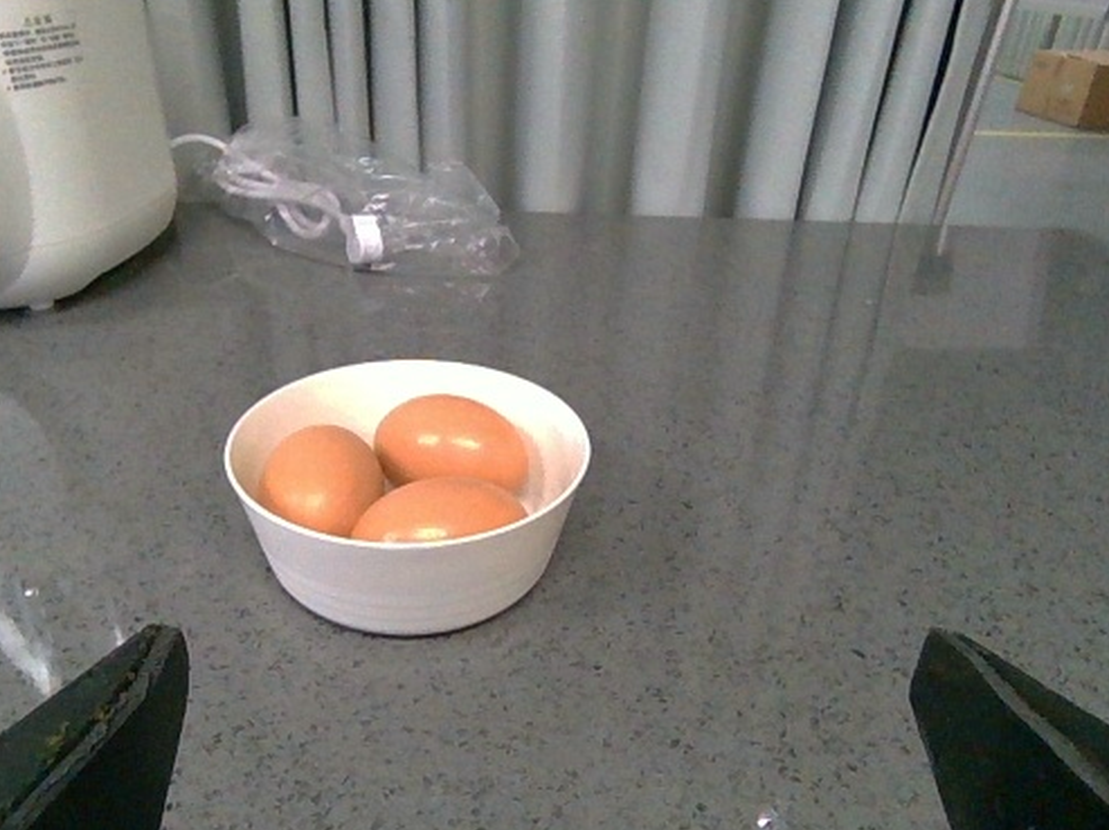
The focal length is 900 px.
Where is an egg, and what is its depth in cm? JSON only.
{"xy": [322, 477], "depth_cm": 28.4}
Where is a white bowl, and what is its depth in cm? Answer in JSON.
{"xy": [439, 588], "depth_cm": 25.9}
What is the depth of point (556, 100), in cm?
66.7
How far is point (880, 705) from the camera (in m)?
0.26
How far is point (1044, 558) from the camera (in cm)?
32.0
